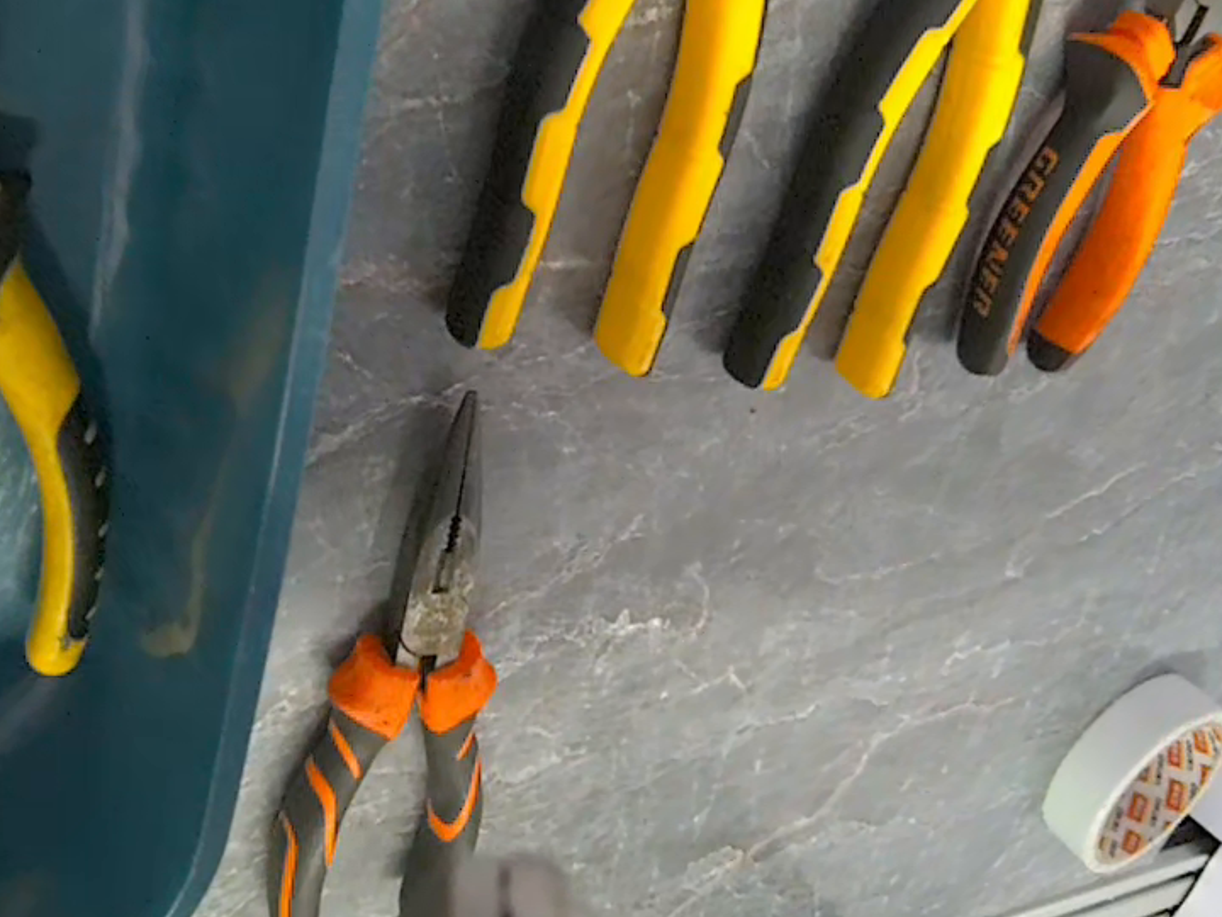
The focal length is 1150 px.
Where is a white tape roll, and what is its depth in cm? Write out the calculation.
Position in the image: (1134, 775)
Opposite edges: (1070, 848), (1203, 693)
Span in pixels = sqrt((1203 - 1070)^2 + (848 - 693)^2) = 204 px
True span: about 8.7 cm
Depth = focal length * true span / span in pixels = 1150 * 8.7 / 204 = 49.0 cm
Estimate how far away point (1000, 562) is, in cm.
41.2
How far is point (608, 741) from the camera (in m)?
0.357
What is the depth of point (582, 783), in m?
0.361
